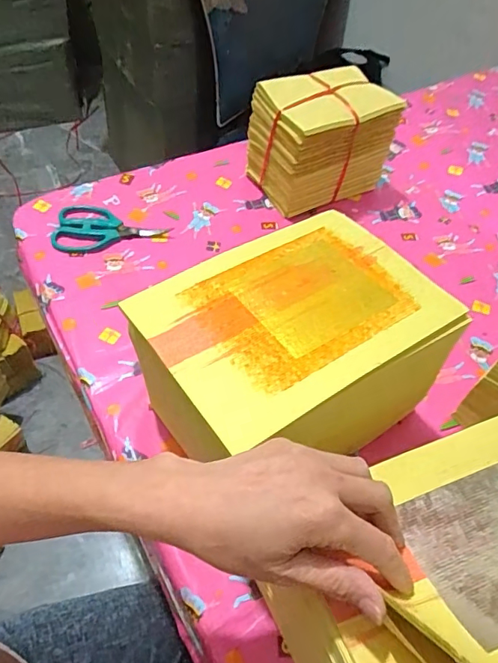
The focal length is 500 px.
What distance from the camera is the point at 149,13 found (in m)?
1.212

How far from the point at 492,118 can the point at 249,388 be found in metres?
0.796

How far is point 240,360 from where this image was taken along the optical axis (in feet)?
1.182

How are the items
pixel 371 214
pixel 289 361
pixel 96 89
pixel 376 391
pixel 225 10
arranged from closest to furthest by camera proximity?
1. pixel 289 361
2. pixel 376 391
3. pixel 371 214
4. pixel 225 10
5. pixel 96 89

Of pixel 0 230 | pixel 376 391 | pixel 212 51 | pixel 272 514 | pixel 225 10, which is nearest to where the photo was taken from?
pixel 272 514

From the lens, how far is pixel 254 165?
0.733 metres

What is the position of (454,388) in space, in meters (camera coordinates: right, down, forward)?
(0.226, 0.064, 0.564)

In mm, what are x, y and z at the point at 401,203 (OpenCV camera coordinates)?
(218, -183, 744)

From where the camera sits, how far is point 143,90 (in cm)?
148.9

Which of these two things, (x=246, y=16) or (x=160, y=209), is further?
(x=246, y=16)

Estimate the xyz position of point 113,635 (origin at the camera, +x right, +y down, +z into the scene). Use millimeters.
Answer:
(-152, 342, 546)

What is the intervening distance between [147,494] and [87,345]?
329 mm

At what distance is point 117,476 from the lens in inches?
11.01

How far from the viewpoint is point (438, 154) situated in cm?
82.5

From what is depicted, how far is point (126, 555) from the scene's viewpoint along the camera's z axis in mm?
1128

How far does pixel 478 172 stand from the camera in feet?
2.639

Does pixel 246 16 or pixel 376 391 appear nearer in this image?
pixel 376 391

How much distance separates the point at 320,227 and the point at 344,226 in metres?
0.023

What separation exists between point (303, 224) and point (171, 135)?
128.9 centimetres

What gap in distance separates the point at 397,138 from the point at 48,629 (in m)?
0.852

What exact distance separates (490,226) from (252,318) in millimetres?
500

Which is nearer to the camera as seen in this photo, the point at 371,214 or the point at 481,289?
the point at 481,289

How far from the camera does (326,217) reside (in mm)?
472
